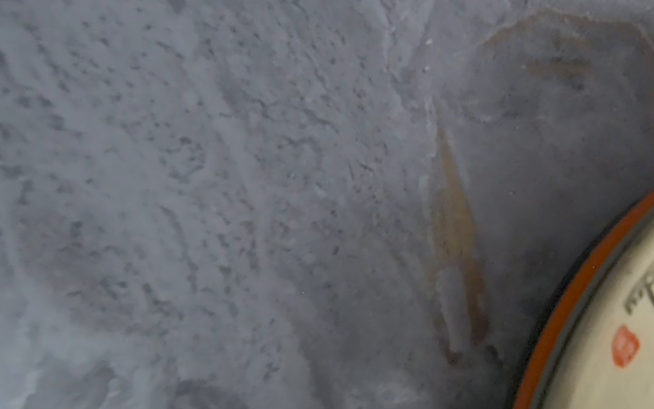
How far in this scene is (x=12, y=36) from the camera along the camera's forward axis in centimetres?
11.5

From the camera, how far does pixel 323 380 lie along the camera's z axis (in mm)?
114

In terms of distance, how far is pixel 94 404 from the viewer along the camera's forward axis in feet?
0.372

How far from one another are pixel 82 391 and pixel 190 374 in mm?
19

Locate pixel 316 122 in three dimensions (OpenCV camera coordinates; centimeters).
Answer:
(-0.1, -1.7, 11.6)

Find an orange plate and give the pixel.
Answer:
(543, 347)

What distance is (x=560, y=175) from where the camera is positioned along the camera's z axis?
0.115m

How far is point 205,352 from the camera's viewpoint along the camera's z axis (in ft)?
0.373

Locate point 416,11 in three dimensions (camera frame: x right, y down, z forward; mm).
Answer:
(21, -42, 117)

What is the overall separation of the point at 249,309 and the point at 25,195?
4.5 cm

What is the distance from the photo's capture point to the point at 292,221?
11.5cm

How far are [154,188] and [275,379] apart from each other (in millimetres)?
44

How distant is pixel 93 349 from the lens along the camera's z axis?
114 millimetres

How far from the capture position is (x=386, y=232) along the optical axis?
11.5 centimetres

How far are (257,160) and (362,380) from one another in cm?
5.1
